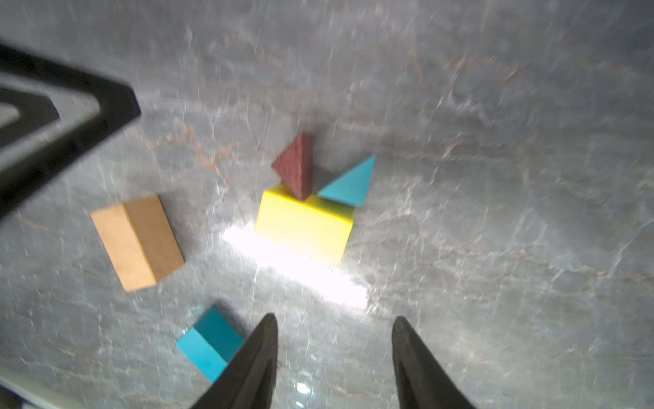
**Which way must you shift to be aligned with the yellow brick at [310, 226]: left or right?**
left

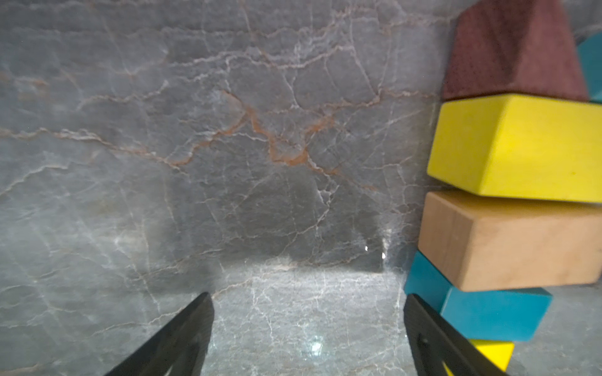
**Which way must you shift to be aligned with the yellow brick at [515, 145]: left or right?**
right

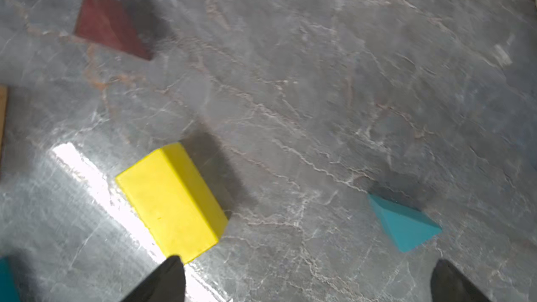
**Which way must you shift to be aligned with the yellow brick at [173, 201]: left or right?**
left

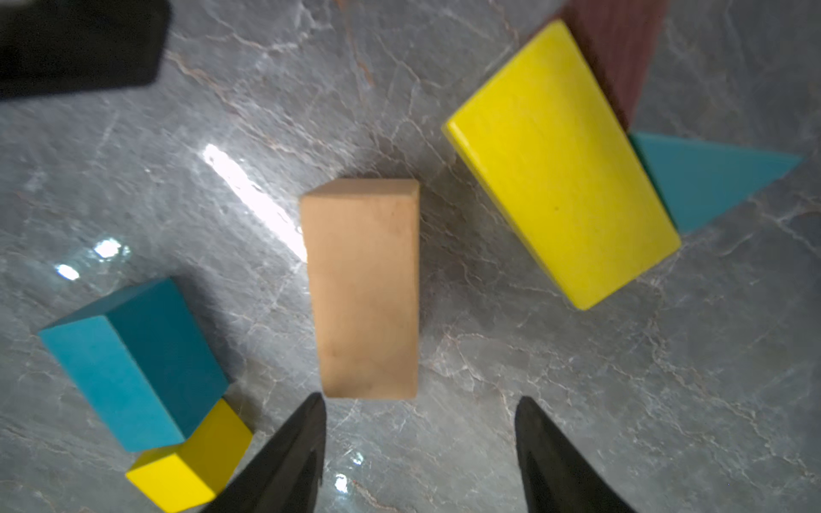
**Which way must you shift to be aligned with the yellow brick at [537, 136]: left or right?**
right

